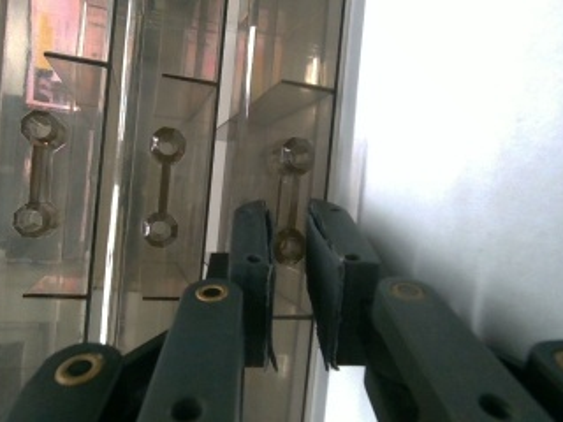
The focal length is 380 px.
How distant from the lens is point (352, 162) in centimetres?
10.2

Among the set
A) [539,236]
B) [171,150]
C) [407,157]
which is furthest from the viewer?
[171,150]

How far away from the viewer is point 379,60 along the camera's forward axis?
0.11 m

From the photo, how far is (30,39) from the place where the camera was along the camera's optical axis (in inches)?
4.01

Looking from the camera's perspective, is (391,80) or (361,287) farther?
(391,80)

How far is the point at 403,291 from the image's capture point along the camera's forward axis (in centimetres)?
6.8

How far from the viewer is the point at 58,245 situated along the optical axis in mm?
107

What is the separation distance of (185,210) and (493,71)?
80 mm

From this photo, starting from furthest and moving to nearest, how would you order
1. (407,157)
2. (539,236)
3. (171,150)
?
(171,150) → (407,157) → (539,236)

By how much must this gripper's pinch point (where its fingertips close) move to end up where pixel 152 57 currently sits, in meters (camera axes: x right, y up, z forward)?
(-0.039, 0.055, 0.000)

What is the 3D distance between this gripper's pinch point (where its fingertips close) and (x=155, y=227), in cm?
3.9

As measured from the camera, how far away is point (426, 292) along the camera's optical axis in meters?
0.07

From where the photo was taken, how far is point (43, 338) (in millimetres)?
96

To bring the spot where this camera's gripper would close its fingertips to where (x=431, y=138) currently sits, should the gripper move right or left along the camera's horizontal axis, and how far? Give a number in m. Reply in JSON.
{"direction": "right", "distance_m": 0.034}

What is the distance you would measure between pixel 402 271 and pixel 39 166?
10.1 cm

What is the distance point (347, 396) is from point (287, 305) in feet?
0.09

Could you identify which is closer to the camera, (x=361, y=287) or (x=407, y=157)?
(x=361, y=287)

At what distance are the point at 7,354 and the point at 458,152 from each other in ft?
0.39

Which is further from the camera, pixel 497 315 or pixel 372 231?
pixel 372 231

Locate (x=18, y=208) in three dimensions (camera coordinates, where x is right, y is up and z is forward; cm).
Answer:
(-7.5, 0.1, 10.2)

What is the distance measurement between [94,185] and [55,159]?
0.01m

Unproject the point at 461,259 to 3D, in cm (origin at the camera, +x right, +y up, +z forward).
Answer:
(3.5, -0.9, 7.8)

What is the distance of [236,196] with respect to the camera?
0.11 metres

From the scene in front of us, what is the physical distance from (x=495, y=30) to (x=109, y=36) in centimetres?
10.0

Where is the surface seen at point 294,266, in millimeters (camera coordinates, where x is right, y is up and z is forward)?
(4, -16, 110)

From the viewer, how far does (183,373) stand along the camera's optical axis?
0.157ft

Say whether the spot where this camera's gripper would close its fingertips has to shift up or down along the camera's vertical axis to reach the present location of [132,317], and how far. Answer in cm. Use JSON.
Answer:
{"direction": "down", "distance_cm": 2.2}
